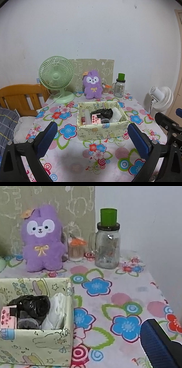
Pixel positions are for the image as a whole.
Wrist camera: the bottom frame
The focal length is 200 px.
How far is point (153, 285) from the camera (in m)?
0.534
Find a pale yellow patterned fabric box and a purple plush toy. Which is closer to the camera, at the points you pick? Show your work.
Pale yellow patterned fabric box: at (29, 350), depth ≈ 30.1 cm
Purple plush toy: at (40, 240), depth ≈ 61.8 cm
Depths: 30.1 < 61.8
Answer: pale yellow patterned fabric box
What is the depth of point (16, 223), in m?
0.715
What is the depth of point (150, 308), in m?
0.450
